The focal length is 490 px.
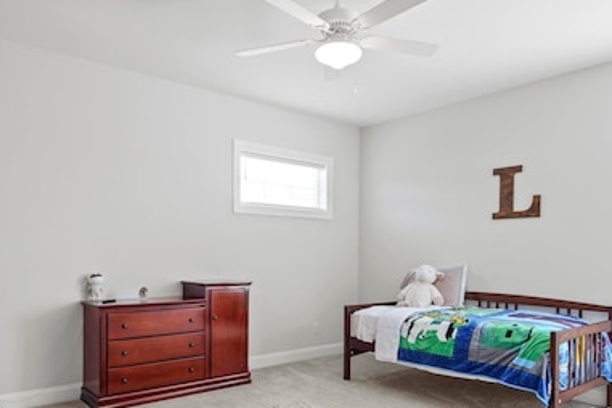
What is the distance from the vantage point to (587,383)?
3198 mm

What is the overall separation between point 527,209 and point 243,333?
2650mm

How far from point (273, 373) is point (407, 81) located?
112 inches

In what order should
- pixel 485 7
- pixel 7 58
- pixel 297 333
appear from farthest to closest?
1. pixel 297 333
2. pixel 7 58
3. pixel 485 7

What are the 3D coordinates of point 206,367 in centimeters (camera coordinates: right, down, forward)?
(-80, 132, 388)

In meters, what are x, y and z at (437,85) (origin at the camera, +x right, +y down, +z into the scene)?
(1.14, -1.00, 4.37)

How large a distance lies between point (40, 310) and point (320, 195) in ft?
9.56

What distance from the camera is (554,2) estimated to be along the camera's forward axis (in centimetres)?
292

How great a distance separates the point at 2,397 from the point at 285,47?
3.00 metres

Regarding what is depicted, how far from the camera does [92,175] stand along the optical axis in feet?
12.7

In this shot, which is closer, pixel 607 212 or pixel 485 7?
pixel 485 7

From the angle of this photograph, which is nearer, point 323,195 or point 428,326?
point 428,326

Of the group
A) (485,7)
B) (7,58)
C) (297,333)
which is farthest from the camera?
(297,333)

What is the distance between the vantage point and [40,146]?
12.0ft

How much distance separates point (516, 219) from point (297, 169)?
2200 mm

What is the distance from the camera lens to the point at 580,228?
12.5ft

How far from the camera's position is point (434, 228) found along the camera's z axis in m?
4.91

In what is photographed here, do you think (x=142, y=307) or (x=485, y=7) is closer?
(x=485, y=7)

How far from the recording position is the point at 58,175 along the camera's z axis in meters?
3.71

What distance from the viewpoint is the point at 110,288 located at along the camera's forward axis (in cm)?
387

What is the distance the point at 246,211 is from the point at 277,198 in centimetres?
42

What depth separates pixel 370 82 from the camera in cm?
430

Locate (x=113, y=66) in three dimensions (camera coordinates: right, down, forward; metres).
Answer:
(-1.51, -1.06, 4.02)
